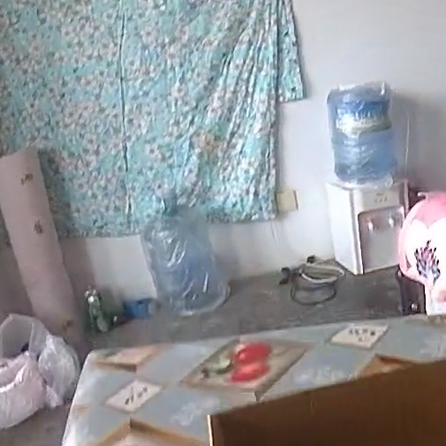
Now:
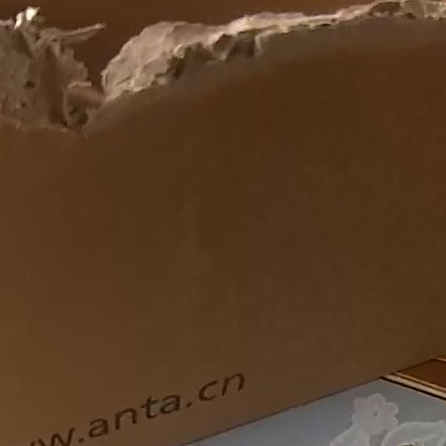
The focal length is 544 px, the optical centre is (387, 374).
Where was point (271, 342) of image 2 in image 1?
out of view
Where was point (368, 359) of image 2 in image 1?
out of view
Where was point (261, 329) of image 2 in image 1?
out of view
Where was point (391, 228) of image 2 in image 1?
out of view
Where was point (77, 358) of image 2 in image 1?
out of view
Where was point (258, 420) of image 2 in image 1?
out of view
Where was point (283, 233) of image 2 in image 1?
out of view
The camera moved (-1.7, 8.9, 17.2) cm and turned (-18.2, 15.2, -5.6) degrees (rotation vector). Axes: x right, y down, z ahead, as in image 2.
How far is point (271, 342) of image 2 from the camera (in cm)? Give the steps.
In image 1: out of view, so can't triangulate
Depth by eye ≈ 12.8 cm
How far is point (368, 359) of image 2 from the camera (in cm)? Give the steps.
In image 1: out of view, so can't triangulate
Depth by eye ≈ 15.7 cm
